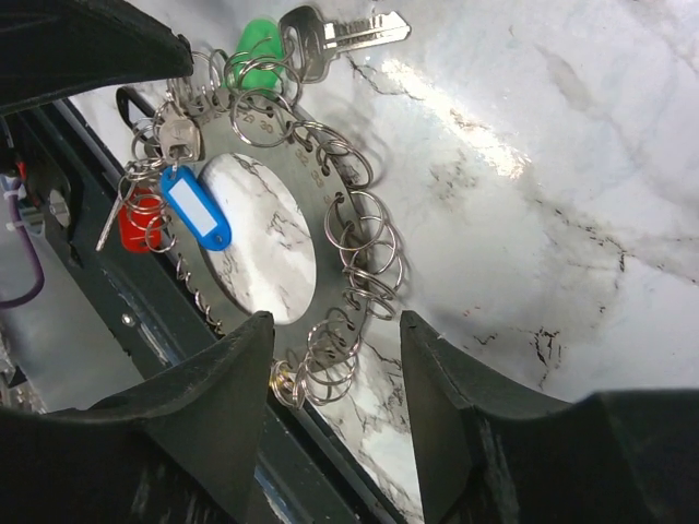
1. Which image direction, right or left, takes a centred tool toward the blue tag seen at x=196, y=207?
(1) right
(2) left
2
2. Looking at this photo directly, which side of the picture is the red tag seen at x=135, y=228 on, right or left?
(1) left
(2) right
1
